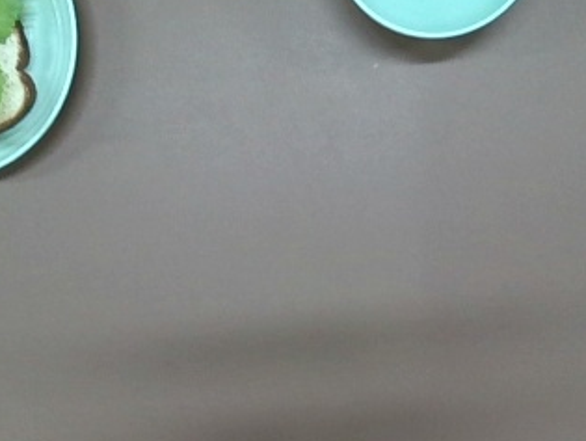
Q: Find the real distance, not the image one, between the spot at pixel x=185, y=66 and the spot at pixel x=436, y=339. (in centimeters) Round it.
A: 27 centimeters.
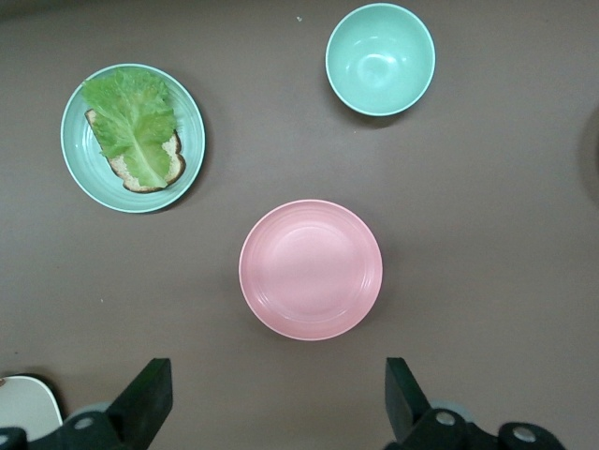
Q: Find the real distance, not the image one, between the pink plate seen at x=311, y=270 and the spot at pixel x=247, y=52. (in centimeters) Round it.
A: 32 centimeters.
